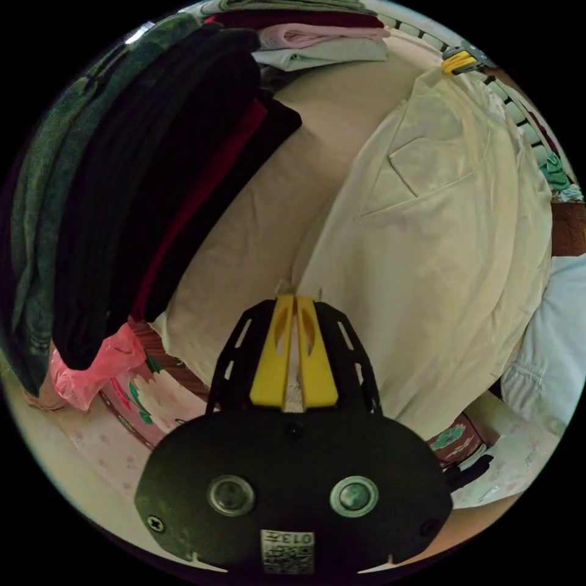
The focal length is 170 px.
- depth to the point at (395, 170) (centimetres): 11.1
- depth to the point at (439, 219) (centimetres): 11.4
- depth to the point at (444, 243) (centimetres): 11.8
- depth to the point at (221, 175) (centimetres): 13.1
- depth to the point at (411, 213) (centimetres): 12.0
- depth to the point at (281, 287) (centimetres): 14.9
